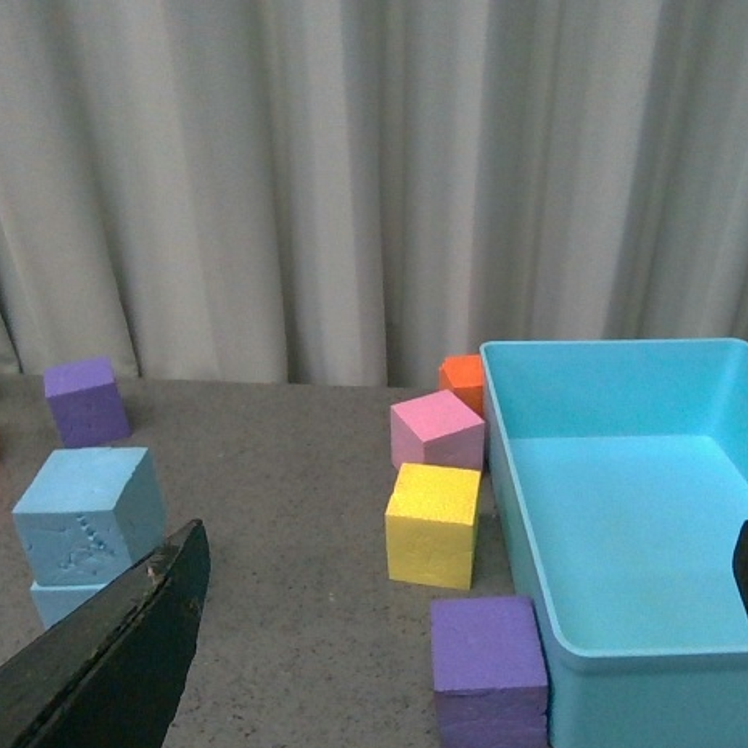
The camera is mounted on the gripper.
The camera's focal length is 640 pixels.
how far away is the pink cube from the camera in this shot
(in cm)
51.4cm
